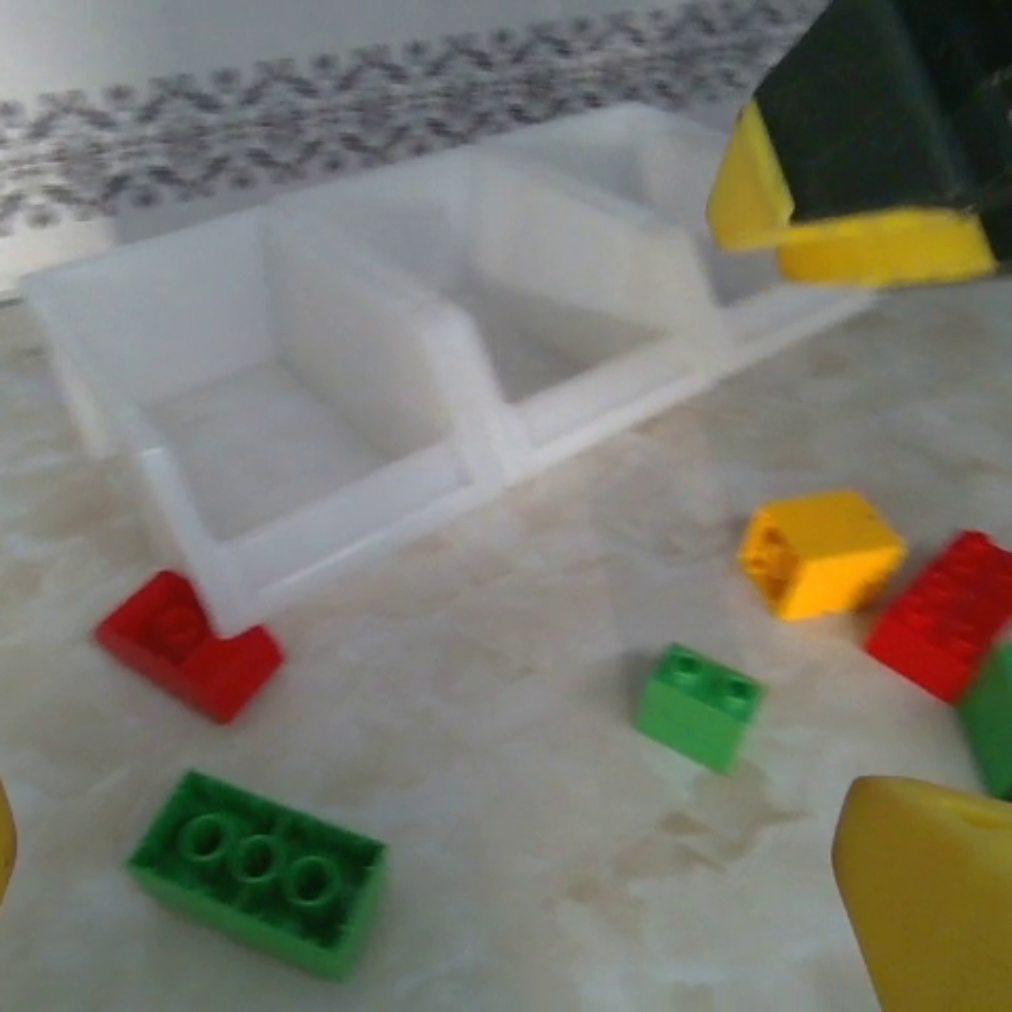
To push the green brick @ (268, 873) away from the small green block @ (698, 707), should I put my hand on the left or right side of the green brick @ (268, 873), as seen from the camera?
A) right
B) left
A) right
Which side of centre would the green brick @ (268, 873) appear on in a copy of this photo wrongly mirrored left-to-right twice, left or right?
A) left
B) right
A) left
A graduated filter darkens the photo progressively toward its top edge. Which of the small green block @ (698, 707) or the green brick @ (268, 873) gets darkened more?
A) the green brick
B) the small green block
B) the small green block
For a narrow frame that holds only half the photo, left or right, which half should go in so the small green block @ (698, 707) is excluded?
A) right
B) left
B) left
